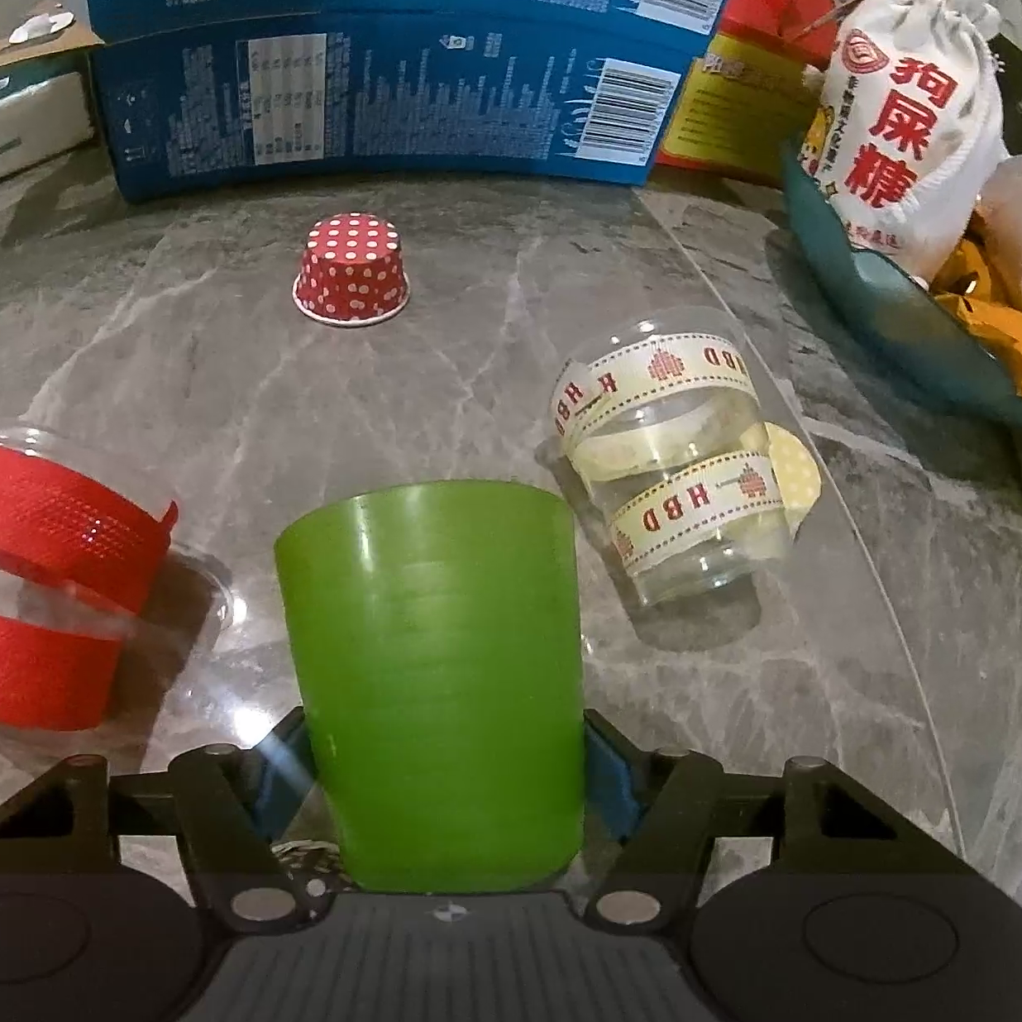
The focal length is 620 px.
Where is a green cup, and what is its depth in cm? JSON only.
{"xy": [435, 679], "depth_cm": 10.8}
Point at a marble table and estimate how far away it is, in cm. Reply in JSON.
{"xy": [246, 341], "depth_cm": 22.0}
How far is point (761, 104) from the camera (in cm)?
26.3
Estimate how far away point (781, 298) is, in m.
0.279
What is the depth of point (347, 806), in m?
0.117
